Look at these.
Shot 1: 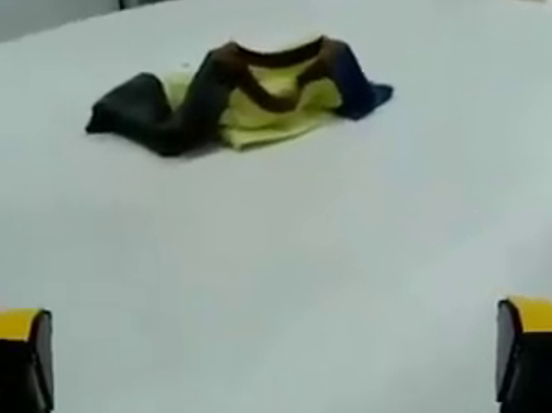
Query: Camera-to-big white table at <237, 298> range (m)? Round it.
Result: approximately 0.24 m
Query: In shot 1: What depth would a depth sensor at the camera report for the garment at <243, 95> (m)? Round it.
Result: approximately 0.37 m
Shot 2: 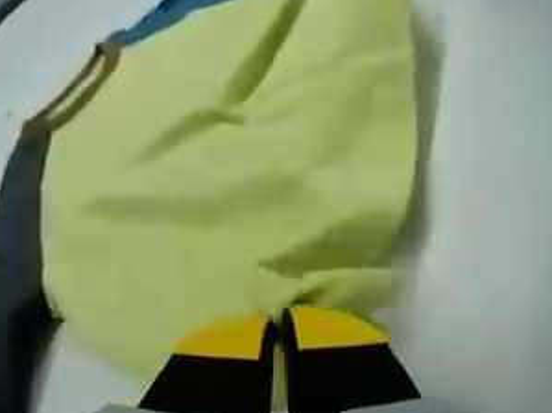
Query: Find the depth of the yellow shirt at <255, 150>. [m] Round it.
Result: approximately 0.21 m
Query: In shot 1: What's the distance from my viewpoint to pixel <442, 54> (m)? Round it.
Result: approximately 0.56 m
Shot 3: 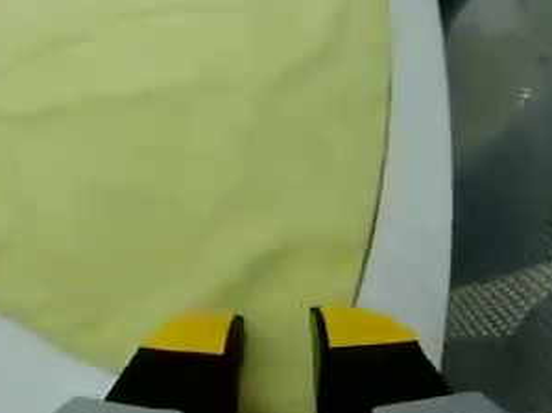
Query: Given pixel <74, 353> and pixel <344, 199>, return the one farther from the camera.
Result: pixel <344, 199>
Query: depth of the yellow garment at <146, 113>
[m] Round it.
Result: approximately 0.18 m
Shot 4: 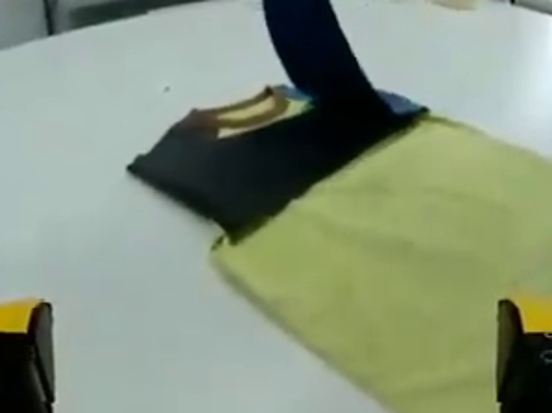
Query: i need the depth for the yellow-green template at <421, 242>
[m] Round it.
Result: approximately 0.30 m
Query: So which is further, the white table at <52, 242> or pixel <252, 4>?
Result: pixel <252, 4>
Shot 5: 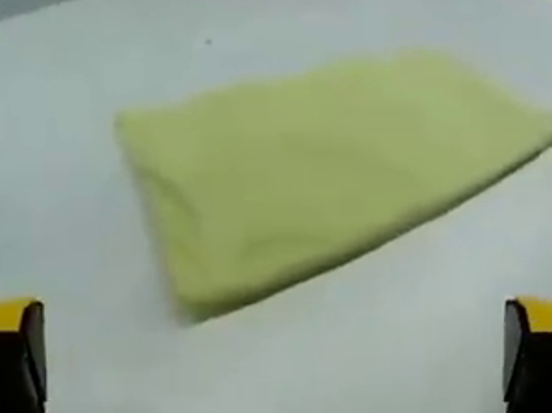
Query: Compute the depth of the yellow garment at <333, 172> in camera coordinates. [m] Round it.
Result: approximately 0.27 m
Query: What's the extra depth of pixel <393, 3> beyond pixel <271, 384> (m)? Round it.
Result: approximately 0.53 m
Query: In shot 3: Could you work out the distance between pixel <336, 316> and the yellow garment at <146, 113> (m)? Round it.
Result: approximately 0.13 m
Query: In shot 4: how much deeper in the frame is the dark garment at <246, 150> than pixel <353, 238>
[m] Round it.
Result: approximately 0.09 m
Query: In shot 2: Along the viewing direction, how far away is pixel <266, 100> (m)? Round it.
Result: approximately 0.24 m
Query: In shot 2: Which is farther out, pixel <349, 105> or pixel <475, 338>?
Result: pixel <349, 105>
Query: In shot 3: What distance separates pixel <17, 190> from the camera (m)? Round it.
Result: approximately 0.16 m
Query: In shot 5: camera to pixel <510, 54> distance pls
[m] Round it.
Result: approximately 0.47 m
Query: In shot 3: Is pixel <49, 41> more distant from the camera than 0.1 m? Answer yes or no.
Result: yes
